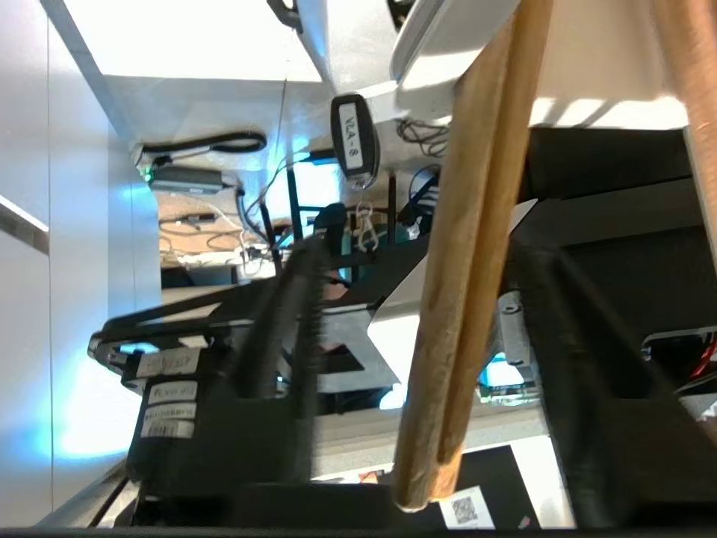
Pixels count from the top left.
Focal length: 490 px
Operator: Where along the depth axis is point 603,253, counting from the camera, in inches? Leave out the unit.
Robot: 10.2
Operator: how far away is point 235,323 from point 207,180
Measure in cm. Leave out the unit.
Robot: 126.7
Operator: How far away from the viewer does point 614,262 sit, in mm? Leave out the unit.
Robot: 256
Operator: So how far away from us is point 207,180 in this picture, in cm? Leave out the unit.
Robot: 149.2
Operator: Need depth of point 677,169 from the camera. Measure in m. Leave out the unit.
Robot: 0.282
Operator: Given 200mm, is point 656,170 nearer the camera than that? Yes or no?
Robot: No.
